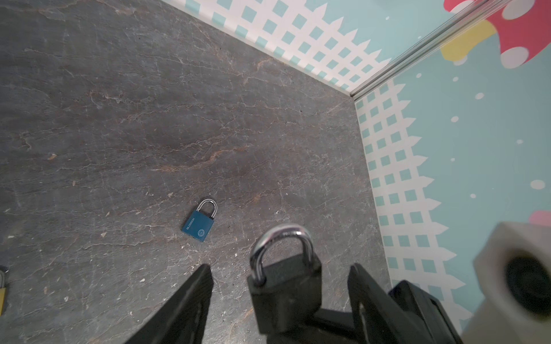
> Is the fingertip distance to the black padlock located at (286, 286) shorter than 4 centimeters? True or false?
True.
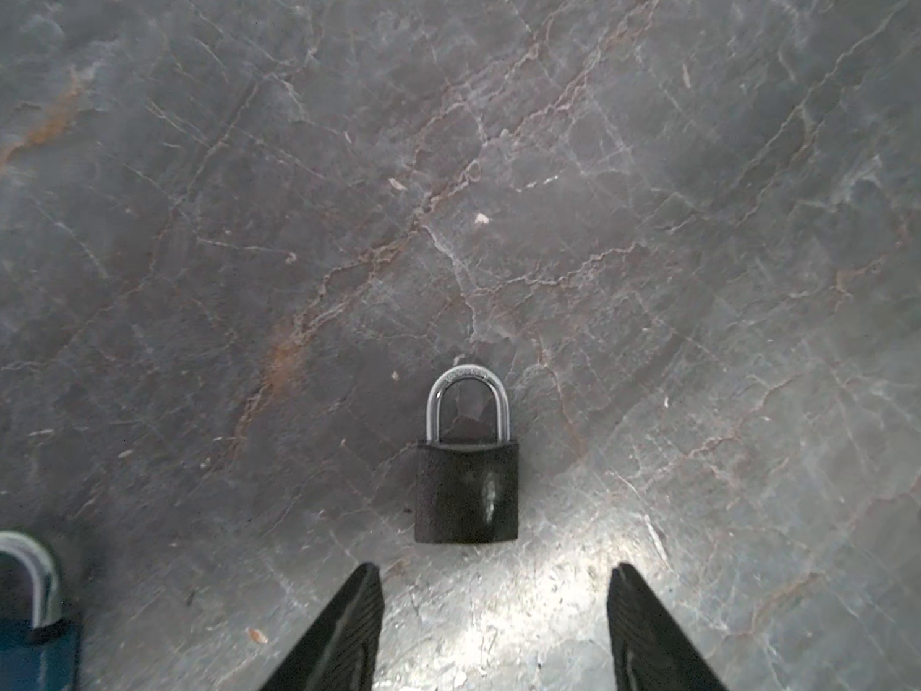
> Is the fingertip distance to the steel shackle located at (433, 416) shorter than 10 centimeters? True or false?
True.
